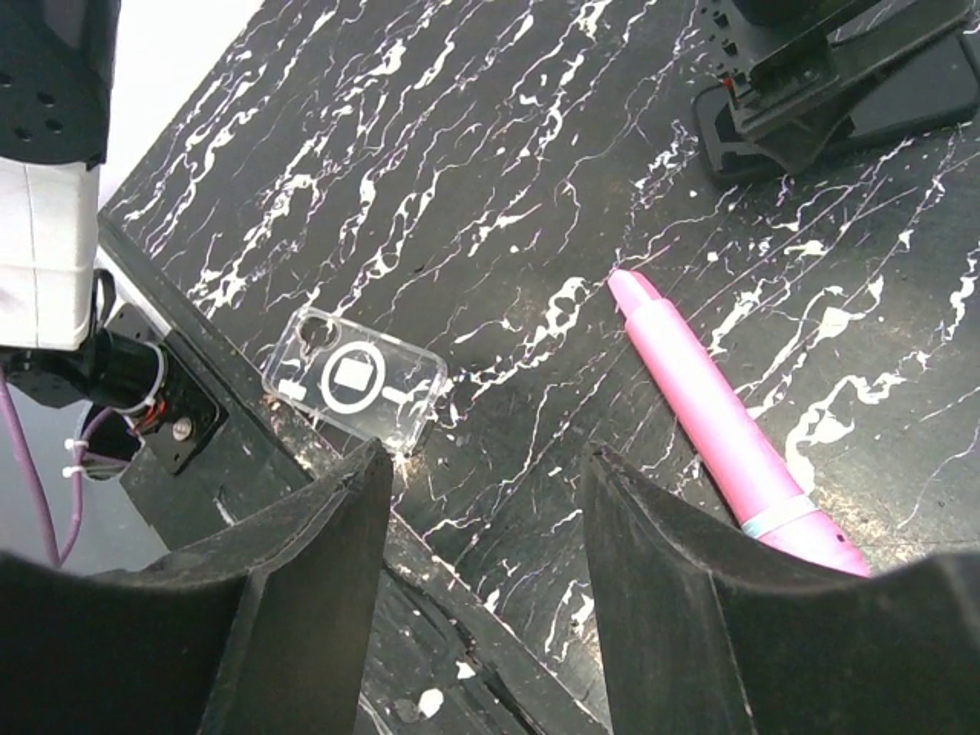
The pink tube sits 7.8 in from the gripper's fingertips.
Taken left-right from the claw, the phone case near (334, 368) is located 4.7 in to the left.
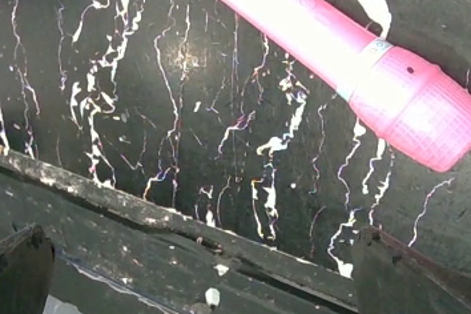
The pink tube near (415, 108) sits 6.0 in from the gripper's fingertips.
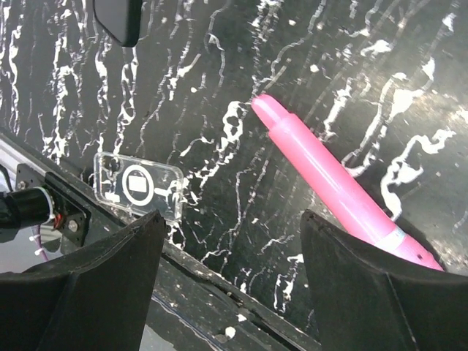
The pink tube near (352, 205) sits 5.2 in from the gripper's fingertips.
